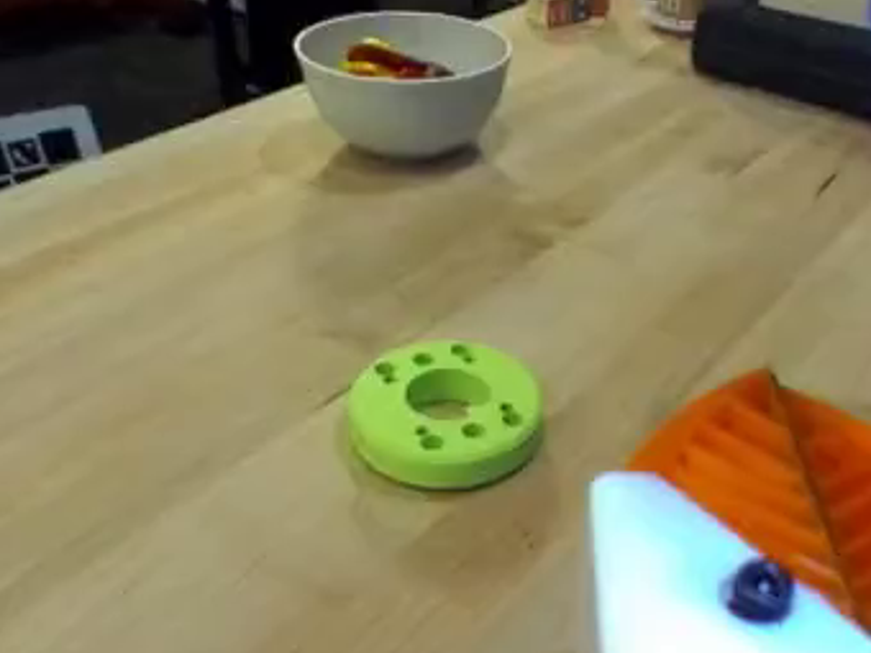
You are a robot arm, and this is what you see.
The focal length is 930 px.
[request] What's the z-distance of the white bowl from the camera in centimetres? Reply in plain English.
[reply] The camera is separated from the white bowl by 61 centimeters.
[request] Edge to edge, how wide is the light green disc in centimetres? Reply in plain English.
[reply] A grasp on the light green disc requires a jaw opening of about 8 centimeters.
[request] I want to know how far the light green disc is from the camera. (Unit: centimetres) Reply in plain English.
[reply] The distance between the lens and the light green disc is 44 centimeters.
